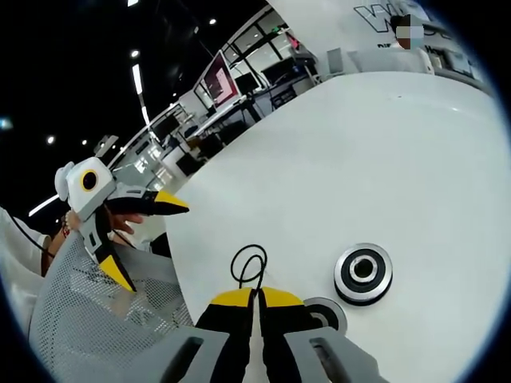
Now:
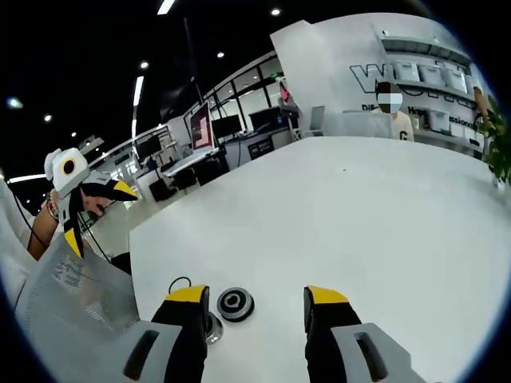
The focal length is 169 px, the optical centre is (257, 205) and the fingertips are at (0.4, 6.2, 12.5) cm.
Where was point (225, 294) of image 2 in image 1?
[349, 256]
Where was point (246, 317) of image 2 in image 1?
[382, 296]
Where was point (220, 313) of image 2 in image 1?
[340, 294]
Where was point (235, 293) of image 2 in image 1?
[367, 254]
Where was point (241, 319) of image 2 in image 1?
[376, 299]
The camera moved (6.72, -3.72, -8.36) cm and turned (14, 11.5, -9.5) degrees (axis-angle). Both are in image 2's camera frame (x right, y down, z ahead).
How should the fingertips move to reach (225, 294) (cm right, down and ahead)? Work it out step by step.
In image 1: (349, 256)
Lens distortion: too large to triangulate
Estimated depth ≈ 18.0 cm
Right of the camera ≈ -3.8 cm
Down from the camera ≈ 10.6 cm
From the fingertips = (right, down, depth) - fingertips = (-3.8, 10.6, 18.0) - (0.4, 6.2, 12.5) = (-4.2, 4.4, 5.5) cm
Would the fingertips close on that exact spot? no
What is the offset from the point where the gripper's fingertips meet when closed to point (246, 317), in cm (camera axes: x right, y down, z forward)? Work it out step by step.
In image 1: (382, 296)
Lens distortion: too large to triangulate
Estimated depth ≈ 16.1 cm
Right of the camera ≈ -1.2 cm
Down from the camera ≈ 12.8 cm
From the fingertips = (right, down, depth) - fingertips = (-1.2, 12.8, 16.1) - (0.4, 6.2, 12.5) = (-1.6, 6.6, 3.6) cm
Would the fingertips close on that exact spot? no
